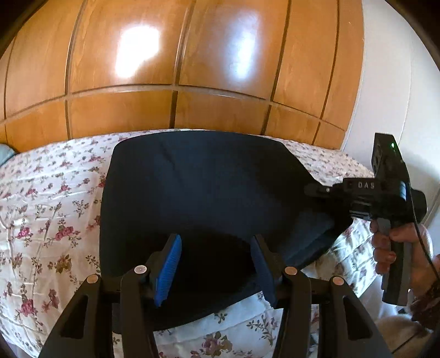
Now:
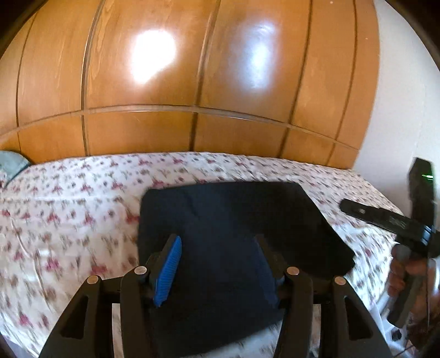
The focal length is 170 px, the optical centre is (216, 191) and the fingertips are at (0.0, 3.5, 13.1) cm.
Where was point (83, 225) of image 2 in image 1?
[58, 193]
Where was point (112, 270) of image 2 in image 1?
[79, 231]
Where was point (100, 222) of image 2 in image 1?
[74, 189]
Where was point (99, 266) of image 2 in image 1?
[66, 227]
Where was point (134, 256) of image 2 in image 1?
[99, 214]
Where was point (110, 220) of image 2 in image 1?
[84, 186]
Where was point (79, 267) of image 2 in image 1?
[47, 230]
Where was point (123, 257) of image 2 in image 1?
[91, 217]
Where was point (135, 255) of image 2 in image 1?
[99, 212]
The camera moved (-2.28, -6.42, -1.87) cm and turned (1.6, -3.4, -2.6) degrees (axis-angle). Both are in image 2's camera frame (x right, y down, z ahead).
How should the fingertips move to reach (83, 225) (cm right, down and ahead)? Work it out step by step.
Match in image 1: (58, 193)
Lens distortion: too large to triangulate
Depth by eye: about 23.6 cm
Right of the camera: about -24.4 cm
Down from the camera: about 6.1 cm
Offset = (right, down, depth) - fingertips = (-24.4, 6.1, 23.6) - (0.0, 3.5, 13.1) = (-24.4, 2.6, 10.5) cm
Is that point where the fingertips would close? no
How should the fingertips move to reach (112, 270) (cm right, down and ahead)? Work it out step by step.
Match in image 1: (79, 231)
Lens distortion: too large to triangulate
Depth by eye: about 18.8 cm
Right of the camera: about -14.7 cm
Down from the camera: about 11.1 cm
Offset = (right, down, depth) - fingertips = (-14.7, 11.1, 18.8) - (0.0, 3.5, 13.1) = (-14.7, 7.6, 5.7) cm
Is that point where the fingertips would close? no
